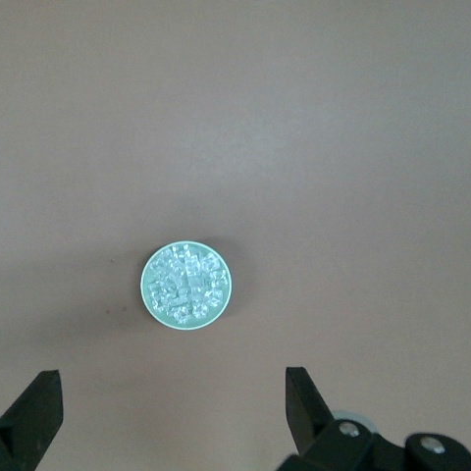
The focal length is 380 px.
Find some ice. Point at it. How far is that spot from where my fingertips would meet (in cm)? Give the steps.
Where the fingertips would meet: pixel (174, 375), depth ≈ 16.4 cm
Ice: pixel (184, 287), depth ≈ 58.0 cm
Forward = object depth - fingertip depth = 58.0 - 16.4 = 41.6 cm
Right of the fingertips ≈ -1.1 cm
Down from the fingertips ≈ 1.6 cm
Distance = √(forward² + right² + down²) = √(41.6² + (-1.1)² + 1.6²) = 41.6 cm
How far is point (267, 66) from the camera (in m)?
0.575
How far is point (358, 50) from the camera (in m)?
0.574
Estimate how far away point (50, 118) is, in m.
0.580
